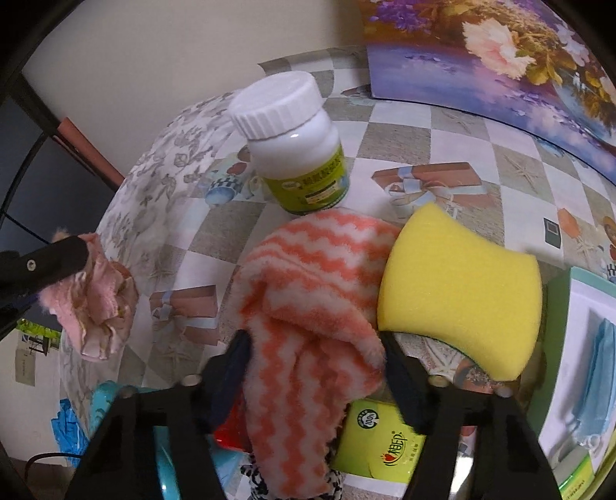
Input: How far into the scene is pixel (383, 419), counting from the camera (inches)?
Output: 3.9 inches.
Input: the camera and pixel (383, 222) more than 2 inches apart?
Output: Yes.
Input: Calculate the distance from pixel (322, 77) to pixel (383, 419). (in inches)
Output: 15.3 inches.
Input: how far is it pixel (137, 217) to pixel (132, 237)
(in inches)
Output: 1.5 inches.
